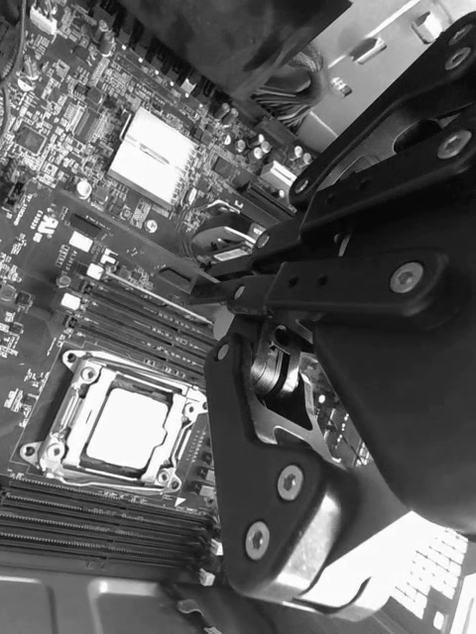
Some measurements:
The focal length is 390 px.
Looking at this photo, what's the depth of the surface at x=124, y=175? 228 mm
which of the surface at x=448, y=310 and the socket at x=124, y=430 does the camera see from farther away the socket at x=124, y=430
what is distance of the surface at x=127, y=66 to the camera 237 mm
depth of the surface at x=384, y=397 68 mm
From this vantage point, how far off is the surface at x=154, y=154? 236 mm
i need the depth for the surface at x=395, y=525 65 mm
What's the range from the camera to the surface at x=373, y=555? 70 mm
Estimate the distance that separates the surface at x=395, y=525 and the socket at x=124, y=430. 200 mm
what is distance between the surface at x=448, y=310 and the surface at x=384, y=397 18 mm
